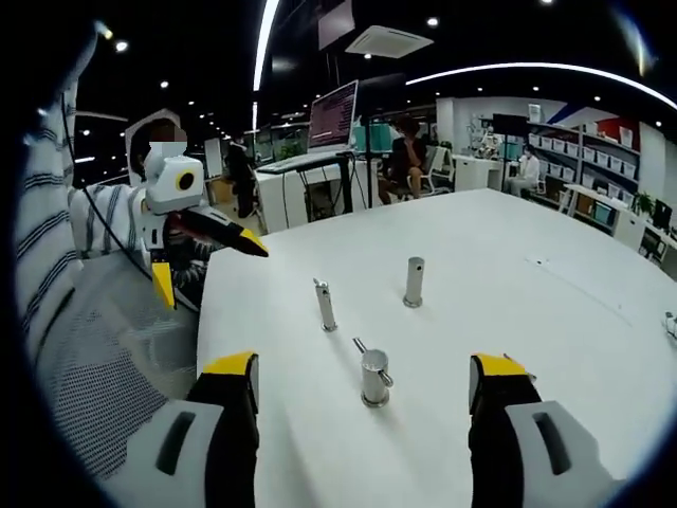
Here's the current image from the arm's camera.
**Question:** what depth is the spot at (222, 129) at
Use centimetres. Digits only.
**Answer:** 439.5

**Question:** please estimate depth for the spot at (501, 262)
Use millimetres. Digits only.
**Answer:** 353

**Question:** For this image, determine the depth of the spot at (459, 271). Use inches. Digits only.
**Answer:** 13.6

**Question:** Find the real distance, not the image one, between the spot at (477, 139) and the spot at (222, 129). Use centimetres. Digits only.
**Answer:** 654.7

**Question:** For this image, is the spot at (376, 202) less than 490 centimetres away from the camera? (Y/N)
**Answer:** Y

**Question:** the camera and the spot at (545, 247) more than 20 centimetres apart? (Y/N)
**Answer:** Y

